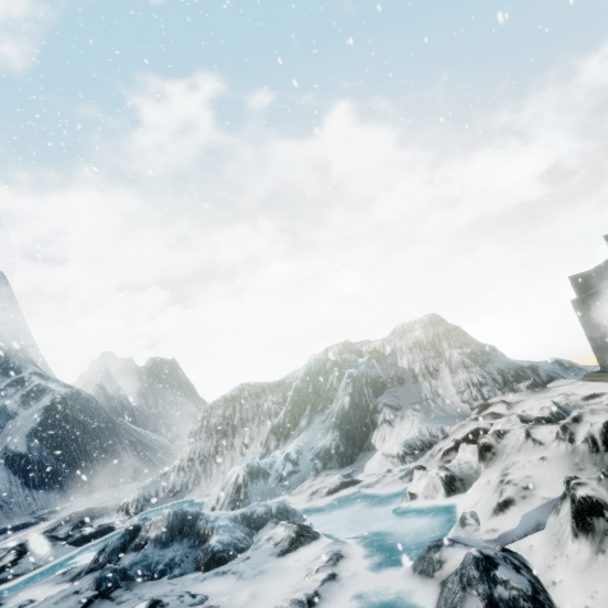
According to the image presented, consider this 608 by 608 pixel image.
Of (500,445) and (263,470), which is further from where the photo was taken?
(263,470)

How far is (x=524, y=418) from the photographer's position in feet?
33.4

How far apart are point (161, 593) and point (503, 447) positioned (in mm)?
7736

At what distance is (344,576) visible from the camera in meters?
6.90

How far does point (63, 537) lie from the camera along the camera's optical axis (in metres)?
17.6

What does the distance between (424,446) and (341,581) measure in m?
8.61

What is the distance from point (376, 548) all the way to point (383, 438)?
9045 mm

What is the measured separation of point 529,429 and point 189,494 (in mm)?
18118

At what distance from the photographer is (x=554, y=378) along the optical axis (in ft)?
58.5

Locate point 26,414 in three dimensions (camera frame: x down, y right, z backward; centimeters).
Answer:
(1115, -2817, -4425)

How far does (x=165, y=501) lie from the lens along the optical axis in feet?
71.2

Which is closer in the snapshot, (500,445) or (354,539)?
(354,539)

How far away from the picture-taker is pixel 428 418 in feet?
55.8

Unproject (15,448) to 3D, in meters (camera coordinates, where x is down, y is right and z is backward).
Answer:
(12.74, -25.37, -38.67)

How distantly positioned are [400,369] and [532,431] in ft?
40.8

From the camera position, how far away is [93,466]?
39773mm

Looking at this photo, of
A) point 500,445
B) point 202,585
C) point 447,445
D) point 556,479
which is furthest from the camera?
point 447,445

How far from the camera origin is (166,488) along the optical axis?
22.6 metres

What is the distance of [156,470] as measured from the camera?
4252 cm

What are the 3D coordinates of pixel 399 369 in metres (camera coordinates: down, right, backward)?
(3.37, 5.00, -21.15)

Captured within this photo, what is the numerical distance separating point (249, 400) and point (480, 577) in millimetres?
21906

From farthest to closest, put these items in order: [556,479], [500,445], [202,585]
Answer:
[500,445] > [202,585] > [556,479]

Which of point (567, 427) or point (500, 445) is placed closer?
point (567, 427)
